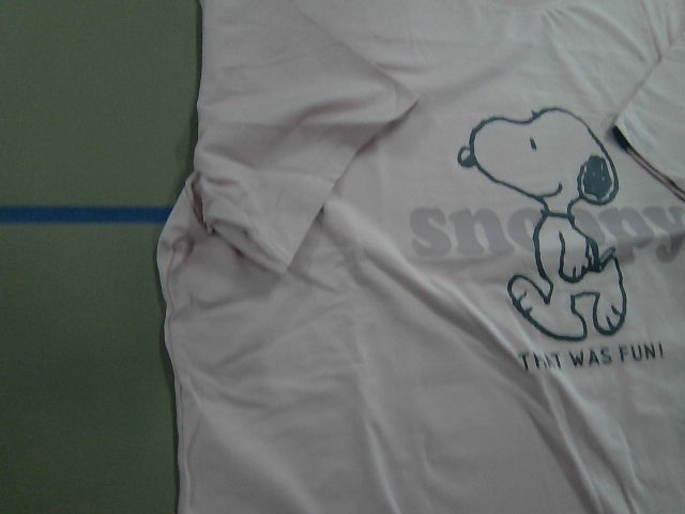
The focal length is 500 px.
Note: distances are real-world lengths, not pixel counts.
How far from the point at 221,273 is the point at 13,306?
104mm

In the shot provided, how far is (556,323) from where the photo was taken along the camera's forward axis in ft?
1.035

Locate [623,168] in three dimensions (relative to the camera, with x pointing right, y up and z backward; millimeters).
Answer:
(205, 67, -364)

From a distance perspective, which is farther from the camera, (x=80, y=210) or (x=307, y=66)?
(x=307, y=66)

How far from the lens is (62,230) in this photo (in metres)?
0.268

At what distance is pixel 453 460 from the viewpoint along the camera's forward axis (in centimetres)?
27.7

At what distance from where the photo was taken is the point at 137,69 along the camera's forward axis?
304mm

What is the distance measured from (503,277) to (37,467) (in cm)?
27.4

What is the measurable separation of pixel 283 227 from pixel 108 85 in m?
0.135

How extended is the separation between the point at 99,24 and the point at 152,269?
16.2cm

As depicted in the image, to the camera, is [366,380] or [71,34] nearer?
[366,380]

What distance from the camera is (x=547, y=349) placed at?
30.9cm

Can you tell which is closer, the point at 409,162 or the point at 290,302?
the point at 290,302

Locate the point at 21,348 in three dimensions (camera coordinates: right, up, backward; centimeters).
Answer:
(-16.1, -4.4, -24.8)

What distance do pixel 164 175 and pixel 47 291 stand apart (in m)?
0.088

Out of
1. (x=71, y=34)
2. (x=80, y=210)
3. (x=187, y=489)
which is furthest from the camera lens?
(x=71, y=34)

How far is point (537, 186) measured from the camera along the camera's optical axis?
341 mm

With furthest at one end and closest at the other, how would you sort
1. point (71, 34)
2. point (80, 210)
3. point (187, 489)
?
point (71, 34) > point (80, 210) > point (187, 489)

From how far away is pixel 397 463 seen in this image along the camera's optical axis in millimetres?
270

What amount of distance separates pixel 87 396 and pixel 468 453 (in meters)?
0.205

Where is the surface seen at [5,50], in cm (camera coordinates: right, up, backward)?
(-19.8, 12.3, -29.0)

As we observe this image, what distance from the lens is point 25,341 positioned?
0.250 m

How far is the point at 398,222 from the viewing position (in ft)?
1.020
